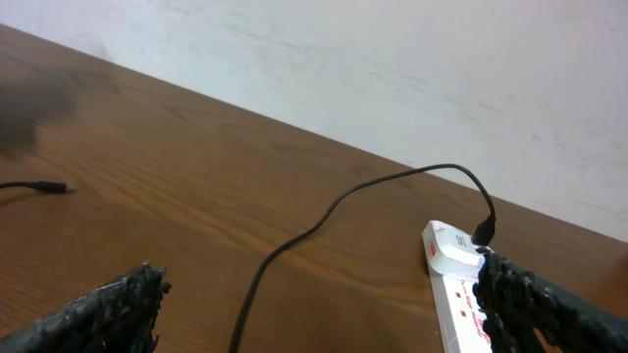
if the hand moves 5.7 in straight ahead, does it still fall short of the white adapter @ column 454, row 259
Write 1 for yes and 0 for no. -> 1
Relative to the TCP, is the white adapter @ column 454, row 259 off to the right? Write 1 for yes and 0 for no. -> 1
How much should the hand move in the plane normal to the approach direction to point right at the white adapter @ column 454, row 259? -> 5.6 in right / 5.4 in down
